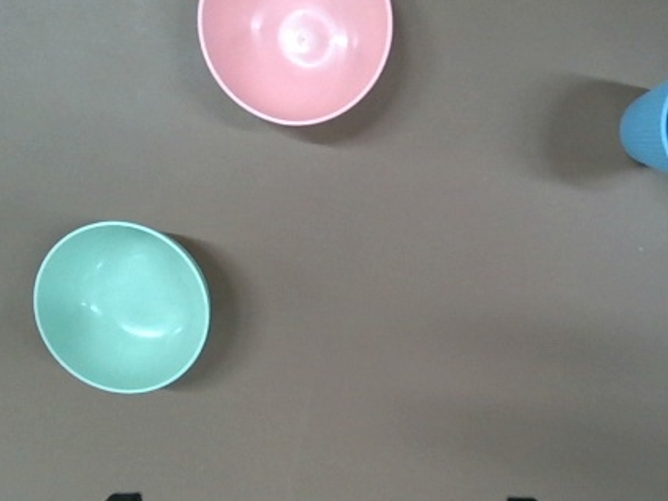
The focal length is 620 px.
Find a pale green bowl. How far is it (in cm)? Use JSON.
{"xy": [121, 305], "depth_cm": 52.1}
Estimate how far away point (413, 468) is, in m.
0.550
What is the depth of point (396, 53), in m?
0.481
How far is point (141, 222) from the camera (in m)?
0.514
